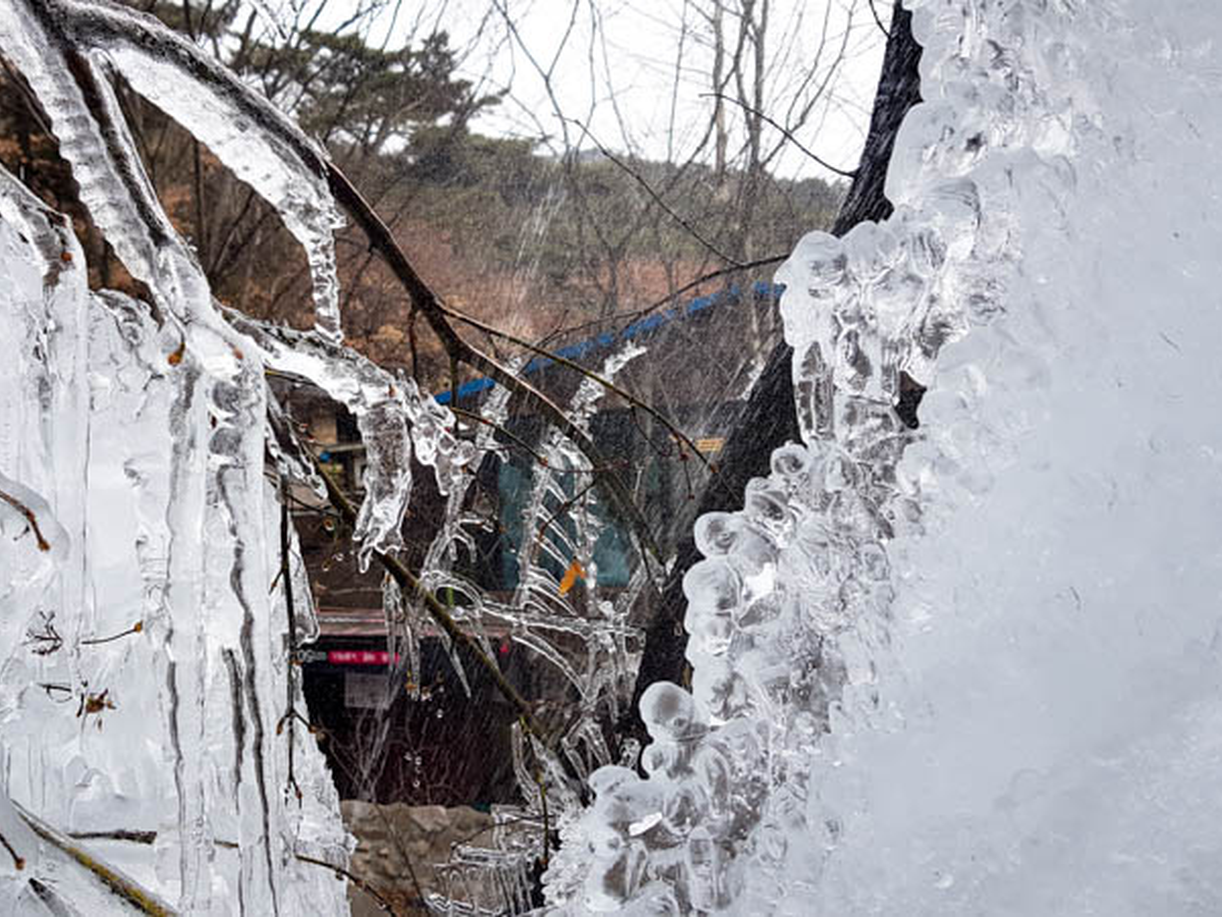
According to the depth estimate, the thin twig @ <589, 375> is 5.0 ft from the camera.
